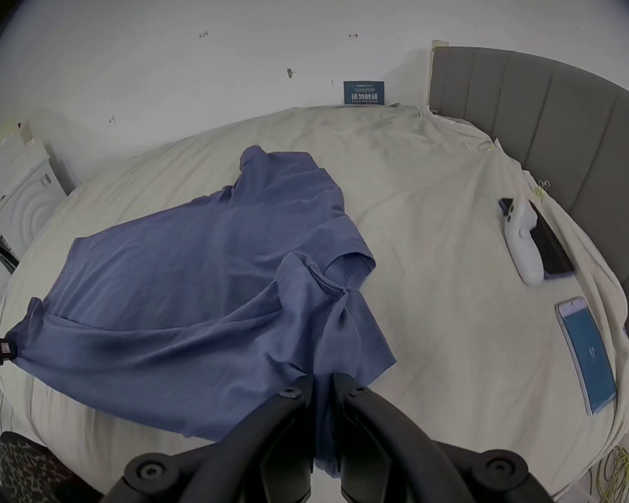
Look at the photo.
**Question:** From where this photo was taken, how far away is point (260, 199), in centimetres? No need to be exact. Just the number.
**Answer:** 34

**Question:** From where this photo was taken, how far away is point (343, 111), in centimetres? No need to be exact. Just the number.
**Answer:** 76

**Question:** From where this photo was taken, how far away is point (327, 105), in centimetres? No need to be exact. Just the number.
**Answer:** 91

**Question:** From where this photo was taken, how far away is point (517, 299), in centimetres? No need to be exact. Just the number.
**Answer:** 19

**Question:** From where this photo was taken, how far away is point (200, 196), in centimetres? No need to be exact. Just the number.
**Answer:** 39

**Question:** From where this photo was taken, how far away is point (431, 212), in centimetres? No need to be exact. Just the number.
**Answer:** 29

